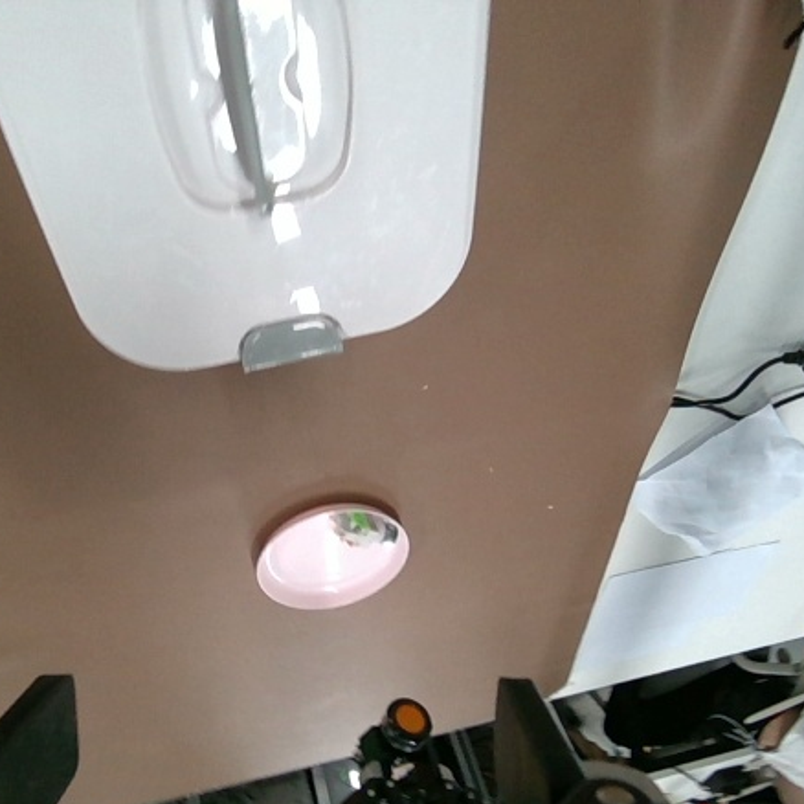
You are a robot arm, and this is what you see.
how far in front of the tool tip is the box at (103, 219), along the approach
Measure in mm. 218
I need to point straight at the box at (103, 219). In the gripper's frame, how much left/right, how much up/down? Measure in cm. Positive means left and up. [+10.8, +16.3]
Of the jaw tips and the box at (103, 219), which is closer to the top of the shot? the box at (103, 219)
